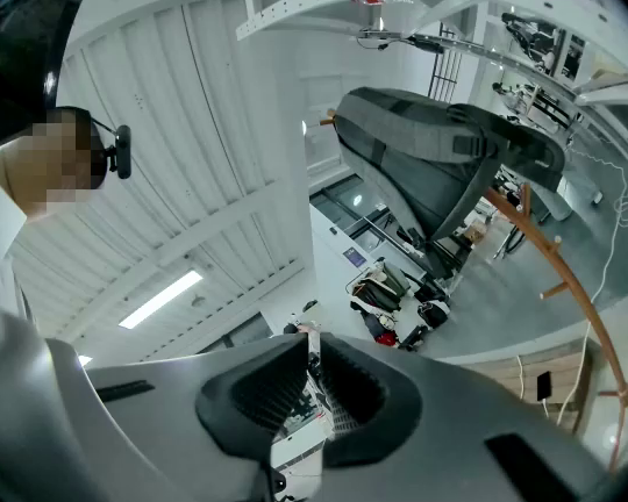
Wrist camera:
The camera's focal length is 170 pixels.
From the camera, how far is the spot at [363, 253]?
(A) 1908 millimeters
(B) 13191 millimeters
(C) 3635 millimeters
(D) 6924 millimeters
C
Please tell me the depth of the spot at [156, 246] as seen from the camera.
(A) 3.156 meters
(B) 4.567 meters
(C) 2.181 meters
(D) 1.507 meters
D
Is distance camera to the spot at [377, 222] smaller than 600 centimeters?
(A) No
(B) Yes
B
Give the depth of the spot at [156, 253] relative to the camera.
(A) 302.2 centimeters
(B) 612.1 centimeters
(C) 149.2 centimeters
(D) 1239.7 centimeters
C
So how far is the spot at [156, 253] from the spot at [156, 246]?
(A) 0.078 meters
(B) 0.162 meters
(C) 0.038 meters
A
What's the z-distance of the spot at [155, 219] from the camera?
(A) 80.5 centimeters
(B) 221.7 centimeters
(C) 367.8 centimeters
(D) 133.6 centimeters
D
